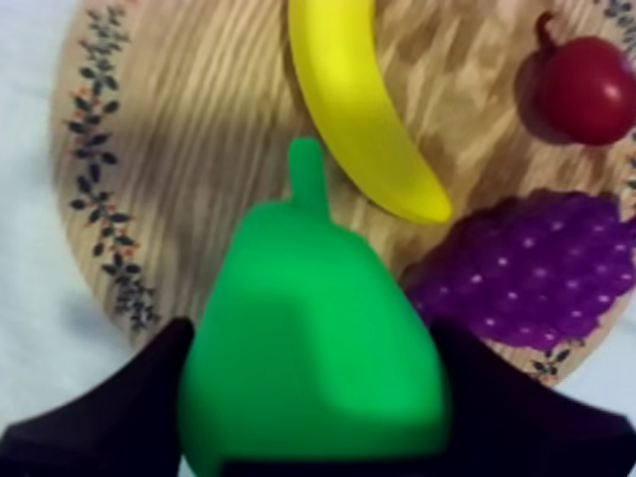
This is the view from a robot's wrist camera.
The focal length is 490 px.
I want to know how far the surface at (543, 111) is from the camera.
0.208 meters.
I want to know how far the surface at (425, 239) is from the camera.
0.242 meters.
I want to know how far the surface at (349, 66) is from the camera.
0.179 meters.
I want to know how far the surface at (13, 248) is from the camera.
0.231 meters.
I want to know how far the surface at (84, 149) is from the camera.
0.208 meters.
